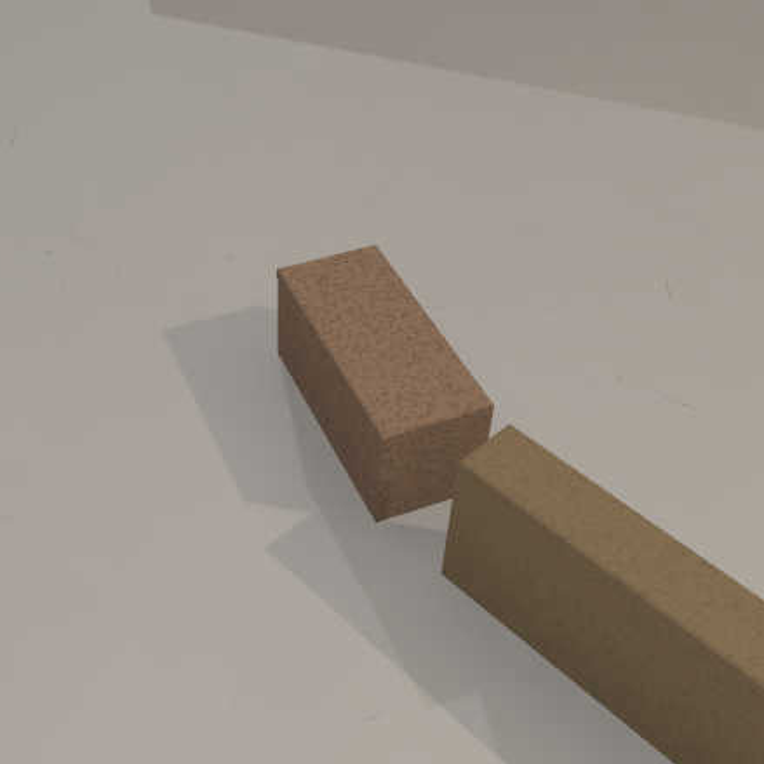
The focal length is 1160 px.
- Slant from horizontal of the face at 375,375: 0 deg
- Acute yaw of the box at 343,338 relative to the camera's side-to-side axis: 65 deg
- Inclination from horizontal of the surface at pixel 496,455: 0 deg
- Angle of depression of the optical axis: 44 deg
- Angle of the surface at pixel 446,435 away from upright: 0 deg
